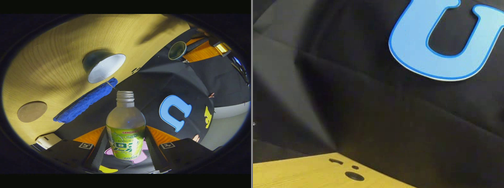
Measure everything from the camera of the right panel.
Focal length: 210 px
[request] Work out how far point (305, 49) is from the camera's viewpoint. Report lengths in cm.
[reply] Roughly 75.3 cm.
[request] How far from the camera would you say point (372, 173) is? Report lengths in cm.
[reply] Roughly 63.6 cm.
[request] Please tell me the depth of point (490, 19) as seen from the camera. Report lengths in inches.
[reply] Roughly 22.5 in.
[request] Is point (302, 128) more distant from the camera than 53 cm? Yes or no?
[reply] Yes.
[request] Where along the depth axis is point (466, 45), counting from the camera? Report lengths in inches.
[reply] Roughly 22.7 in.
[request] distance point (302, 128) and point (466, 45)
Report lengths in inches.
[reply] Roughly 24.4 in.
